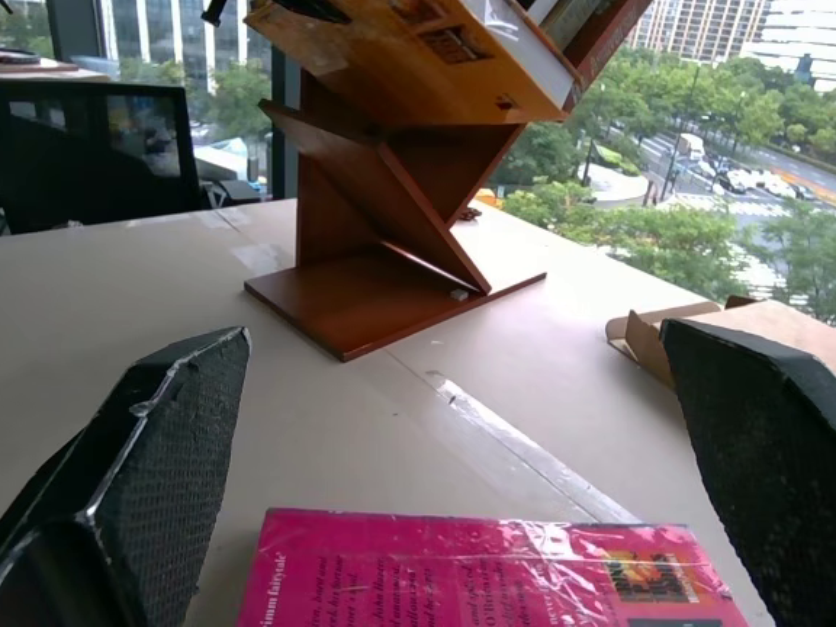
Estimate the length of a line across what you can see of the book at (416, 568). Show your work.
Real span ≈ 20.8 cm
Edge pixels: (253, 568), (711, 568)
Apparent span = 711 - 253 = 458 px
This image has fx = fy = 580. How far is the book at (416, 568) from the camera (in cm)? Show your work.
Distance from the camera = focal length · real span / apparent span = 580 · 20.8 / 458 = 26.3 cm
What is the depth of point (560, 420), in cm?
40.1
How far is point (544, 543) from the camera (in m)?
0.27
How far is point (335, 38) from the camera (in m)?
0.43
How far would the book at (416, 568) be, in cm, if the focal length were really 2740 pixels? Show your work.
Distance from the camera = focal length · real span / apparent span = 2740 · 20.8 / 458 = 124.4 cm
